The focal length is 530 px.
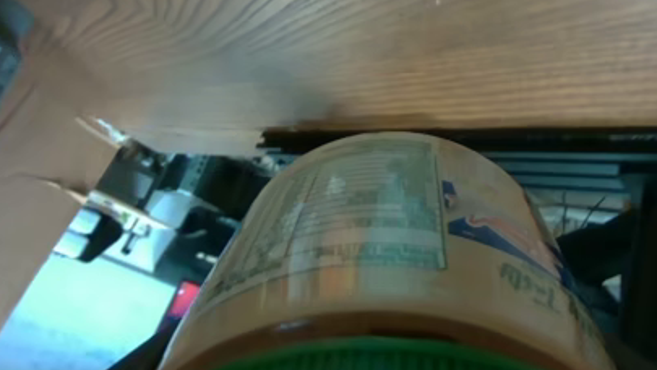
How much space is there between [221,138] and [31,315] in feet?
8.52

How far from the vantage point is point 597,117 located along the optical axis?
290mm

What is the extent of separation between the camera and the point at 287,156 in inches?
21.28

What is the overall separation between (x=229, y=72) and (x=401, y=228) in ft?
1.33

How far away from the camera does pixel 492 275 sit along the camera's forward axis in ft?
0.23

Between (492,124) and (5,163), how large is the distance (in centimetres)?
72.4

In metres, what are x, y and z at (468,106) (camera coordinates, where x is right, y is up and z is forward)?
(0.093, 0.052, 0.341)

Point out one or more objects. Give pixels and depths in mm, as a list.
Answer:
- jar (385, 247): 72 mm

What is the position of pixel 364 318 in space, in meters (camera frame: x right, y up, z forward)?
(0.004, -0.016, 0.063)

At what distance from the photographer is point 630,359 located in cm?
7.2

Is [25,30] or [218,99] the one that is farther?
[25,30]

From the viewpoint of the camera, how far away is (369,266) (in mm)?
69

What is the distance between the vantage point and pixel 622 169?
0.31 metres

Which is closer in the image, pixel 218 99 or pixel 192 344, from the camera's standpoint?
pixel 192 344

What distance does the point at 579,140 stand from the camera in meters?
0.32

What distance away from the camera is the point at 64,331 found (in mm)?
2896

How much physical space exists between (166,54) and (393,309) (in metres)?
0.46

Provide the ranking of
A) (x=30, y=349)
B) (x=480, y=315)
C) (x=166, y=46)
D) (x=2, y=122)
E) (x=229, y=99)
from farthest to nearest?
(x=30, y=349) > (x=2, y=122) > (x=229, y=99) > (x=166, y=46) > (x=480, y=315)
